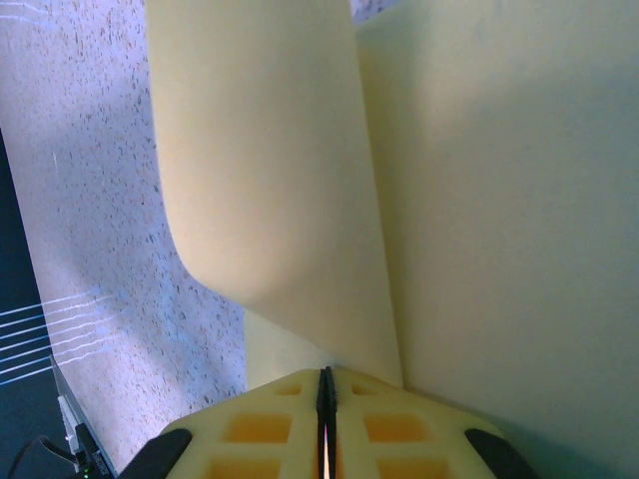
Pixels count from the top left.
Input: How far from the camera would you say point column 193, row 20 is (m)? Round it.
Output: 0.08
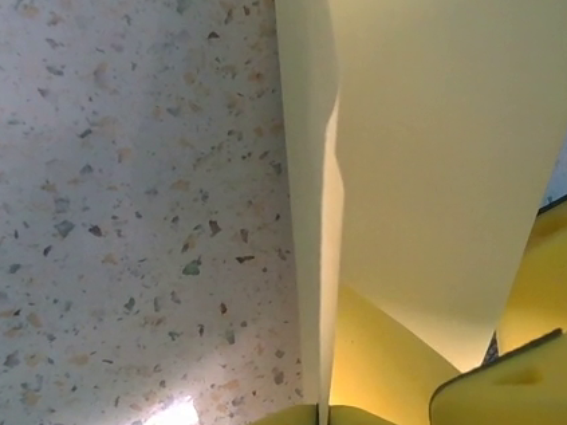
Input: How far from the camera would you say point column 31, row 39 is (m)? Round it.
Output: 0.10
